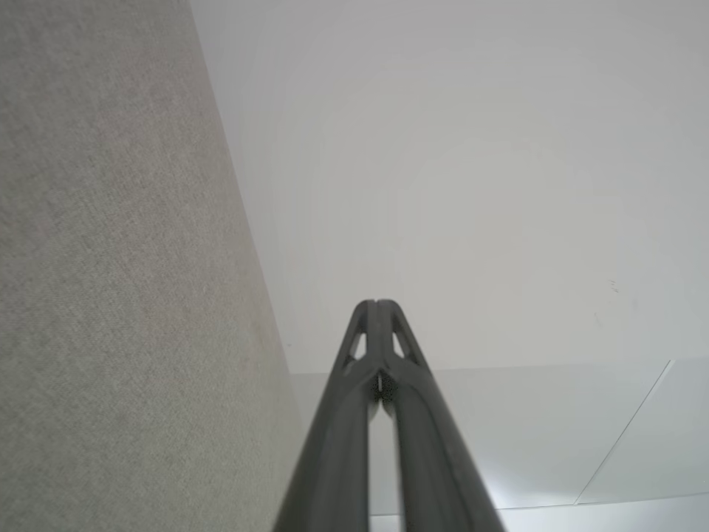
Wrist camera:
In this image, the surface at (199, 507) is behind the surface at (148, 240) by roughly 4.9 centimeters.
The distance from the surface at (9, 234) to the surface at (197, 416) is 18.3 centimeters.
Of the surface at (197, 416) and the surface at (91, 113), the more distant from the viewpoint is the surface at (197, 416).
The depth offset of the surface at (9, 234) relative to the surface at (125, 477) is -6.0 centimeters.
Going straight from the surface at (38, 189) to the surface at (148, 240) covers 7.5 centimeters.
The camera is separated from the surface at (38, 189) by 15.6 centimeters.
